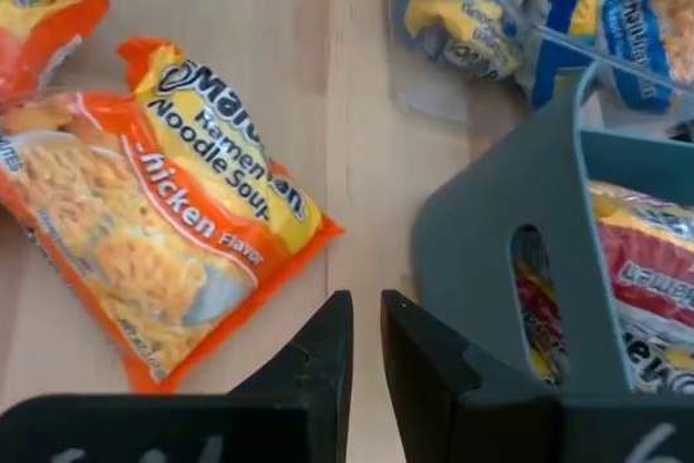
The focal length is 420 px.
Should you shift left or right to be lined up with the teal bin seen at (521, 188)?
Right, judging by the image.
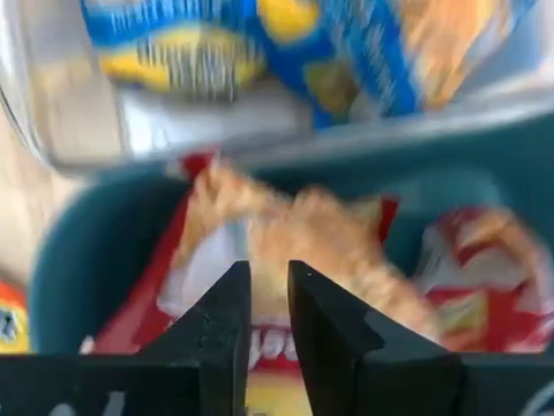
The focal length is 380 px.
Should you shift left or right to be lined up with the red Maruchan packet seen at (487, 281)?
Right, judging by the image.
